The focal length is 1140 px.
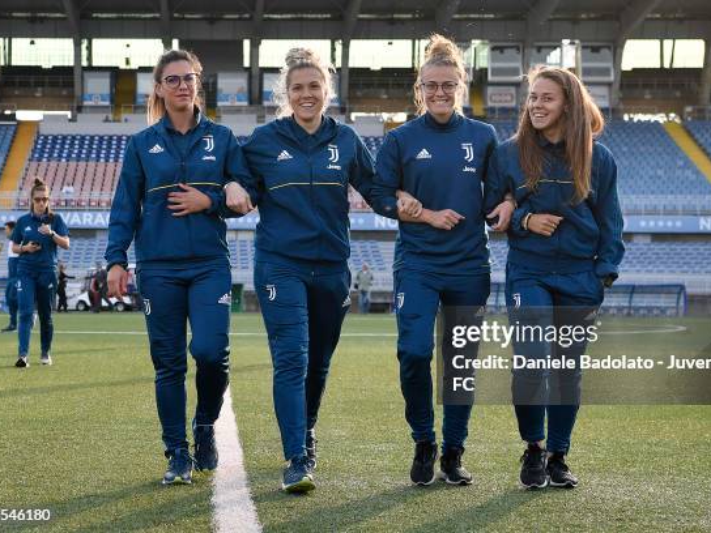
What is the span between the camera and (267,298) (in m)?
5.10

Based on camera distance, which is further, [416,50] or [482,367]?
[416,50]

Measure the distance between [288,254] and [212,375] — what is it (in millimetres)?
679

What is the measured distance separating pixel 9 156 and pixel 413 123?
39.8 meters

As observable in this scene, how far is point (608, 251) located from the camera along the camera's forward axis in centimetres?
504

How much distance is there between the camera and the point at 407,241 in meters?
5.10

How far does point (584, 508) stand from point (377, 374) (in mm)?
6701

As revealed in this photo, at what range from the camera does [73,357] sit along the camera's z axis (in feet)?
42.8

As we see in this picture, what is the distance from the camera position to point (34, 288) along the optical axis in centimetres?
1170

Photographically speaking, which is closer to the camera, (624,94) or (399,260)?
(399,260)

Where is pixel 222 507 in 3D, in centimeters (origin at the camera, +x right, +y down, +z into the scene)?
(-51, 93, 440)

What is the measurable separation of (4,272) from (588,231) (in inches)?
1301

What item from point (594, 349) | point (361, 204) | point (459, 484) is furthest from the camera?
point (361, 204)

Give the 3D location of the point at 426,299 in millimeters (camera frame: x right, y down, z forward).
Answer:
(313, 146, 5021)

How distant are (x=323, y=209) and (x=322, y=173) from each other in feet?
0.54

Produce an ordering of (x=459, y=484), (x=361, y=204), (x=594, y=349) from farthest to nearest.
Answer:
1. (x=361, y=204)
2. (x=594, y=349)
3. (x=459, y=484)

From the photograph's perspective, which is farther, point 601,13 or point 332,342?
point 601,13

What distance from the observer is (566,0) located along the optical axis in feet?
141

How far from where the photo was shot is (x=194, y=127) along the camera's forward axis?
5280 mm

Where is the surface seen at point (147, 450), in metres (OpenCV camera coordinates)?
(-1.08, 0.95, 5.93)

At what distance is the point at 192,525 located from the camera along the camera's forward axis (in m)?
4.04

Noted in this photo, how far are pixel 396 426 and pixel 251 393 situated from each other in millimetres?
2325

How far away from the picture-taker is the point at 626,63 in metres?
46.5
